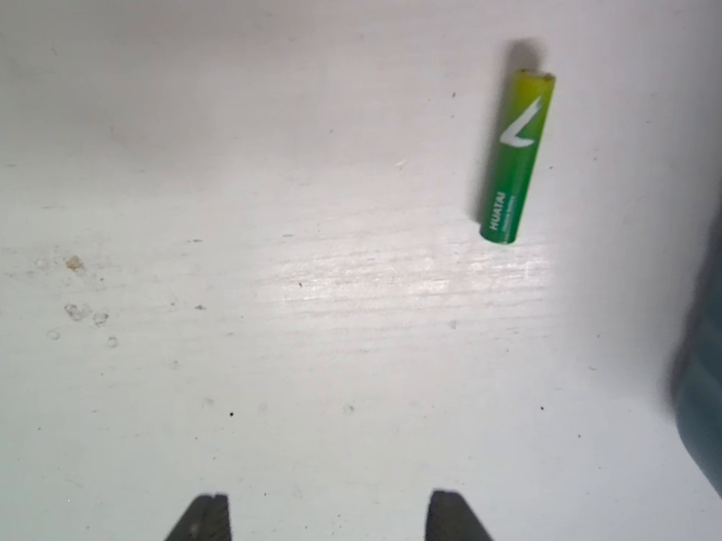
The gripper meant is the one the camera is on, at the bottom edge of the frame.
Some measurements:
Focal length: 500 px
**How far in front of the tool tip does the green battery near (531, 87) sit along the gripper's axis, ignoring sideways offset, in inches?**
Around 2.3 in to go.

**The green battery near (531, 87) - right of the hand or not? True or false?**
true

